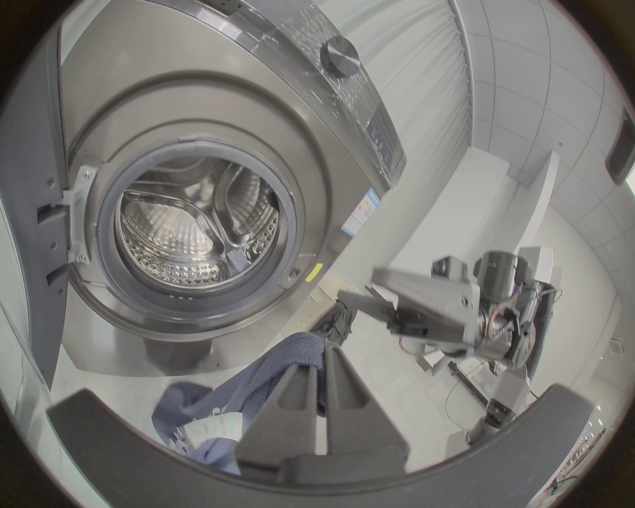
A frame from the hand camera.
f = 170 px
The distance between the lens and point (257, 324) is 40 cm.
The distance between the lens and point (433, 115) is 104 cm.
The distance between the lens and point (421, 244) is 216 cm.
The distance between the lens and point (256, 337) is 45 cm.
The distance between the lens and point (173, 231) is 41 cm.
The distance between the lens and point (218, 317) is 31 cm.
